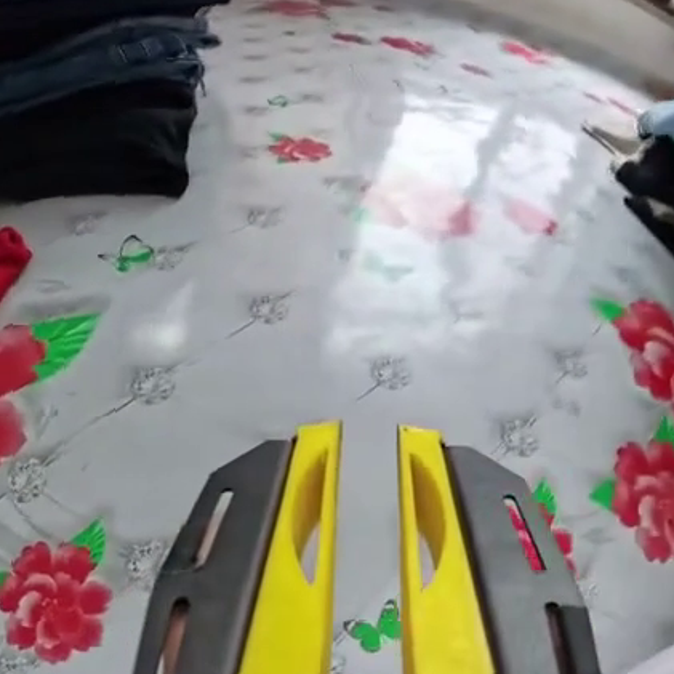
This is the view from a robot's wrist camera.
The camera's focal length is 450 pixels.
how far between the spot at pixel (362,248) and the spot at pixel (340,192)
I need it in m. 0.108 m.
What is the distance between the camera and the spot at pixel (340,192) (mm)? 547 mm.
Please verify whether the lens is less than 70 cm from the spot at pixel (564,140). No.
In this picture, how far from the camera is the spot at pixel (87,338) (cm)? 35.7 cm.
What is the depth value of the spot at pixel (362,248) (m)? 0.481 m.
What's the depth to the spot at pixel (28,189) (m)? 0.463 m.
